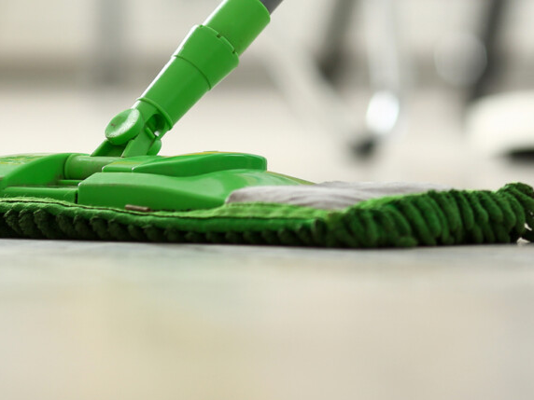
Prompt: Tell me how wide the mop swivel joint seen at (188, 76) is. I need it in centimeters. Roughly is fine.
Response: About 3 centimeters, judging by the image.

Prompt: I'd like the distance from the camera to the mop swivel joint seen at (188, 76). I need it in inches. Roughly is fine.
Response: Approximately 48 inches.

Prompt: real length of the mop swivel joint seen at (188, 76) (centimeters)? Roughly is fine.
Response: It measures roughly 11 centimeters.

